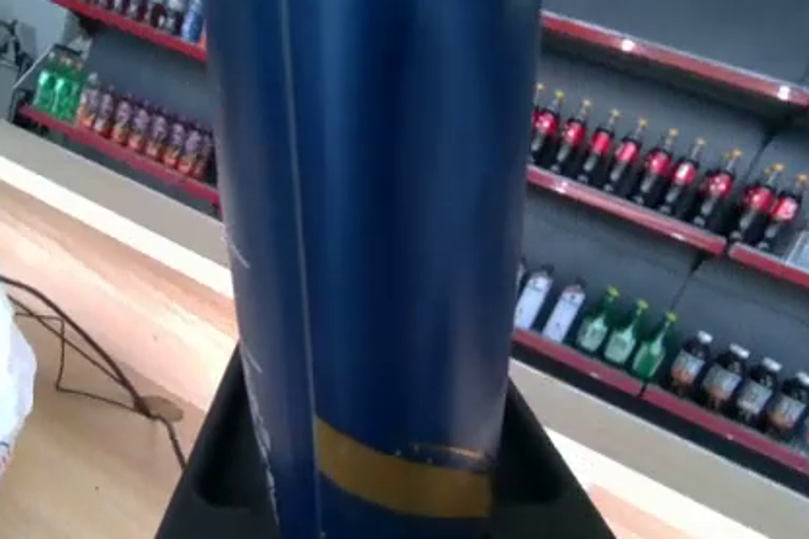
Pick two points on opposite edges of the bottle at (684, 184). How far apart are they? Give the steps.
Actual size ≈ 20.6 cm
Opposite edges: (670, 214), (705, 140)
Apparent size = √((705 − 670)² + (214 − 140)²) = 82 px
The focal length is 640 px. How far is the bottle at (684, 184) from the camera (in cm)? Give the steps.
Distance from the camera = focal length × actual size ÷ apparent size = 640 × 20.6 ÷ 82 = 160.8 cm
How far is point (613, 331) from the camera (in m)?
1.656
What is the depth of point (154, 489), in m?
0.457
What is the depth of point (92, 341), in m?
0.578
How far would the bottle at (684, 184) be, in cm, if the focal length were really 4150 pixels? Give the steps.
Distance from the camera = focal length × actual size ÷ apparent size = 4150 × 20.6 ÷ 82 = 1042.6 cm
